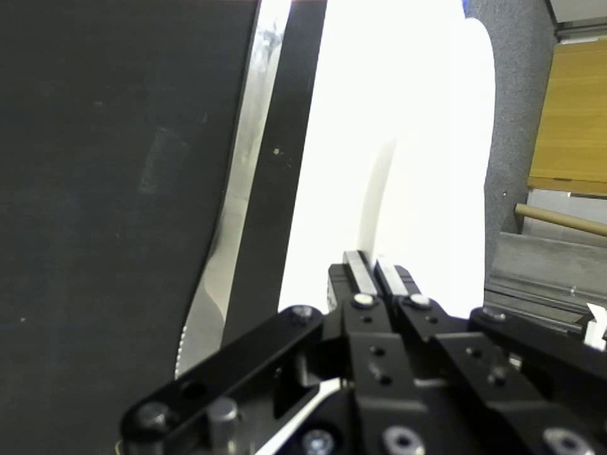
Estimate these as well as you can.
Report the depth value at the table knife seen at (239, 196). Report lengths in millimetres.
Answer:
Around 180 millimetres
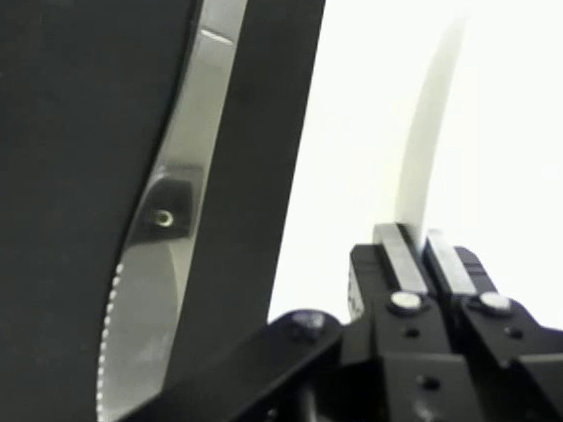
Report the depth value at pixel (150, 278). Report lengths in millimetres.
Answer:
Around 158 millimetres
